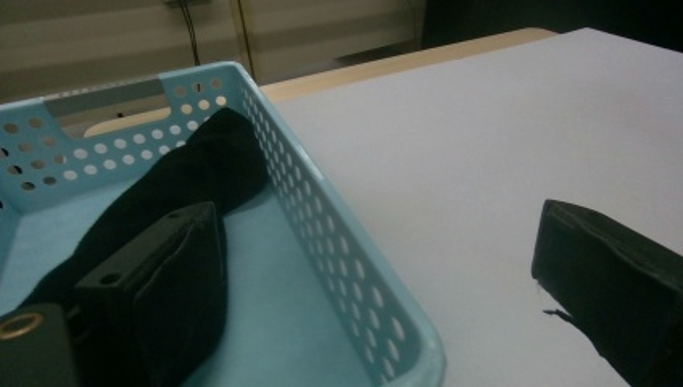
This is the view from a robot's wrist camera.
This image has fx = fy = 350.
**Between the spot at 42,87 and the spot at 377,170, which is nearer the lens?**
The spot at 377,170

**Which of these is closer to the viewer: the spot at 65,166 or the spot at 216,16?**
The spot at 65,166

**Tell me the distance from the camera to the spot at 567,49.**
Roughly 0.543 m

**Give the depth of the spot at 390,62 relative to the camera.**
Roughly 0.572 m

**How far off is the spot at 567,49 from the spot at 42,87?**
Roughly 1.487 m

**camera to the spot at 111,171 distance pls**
Roughly 0.298 m

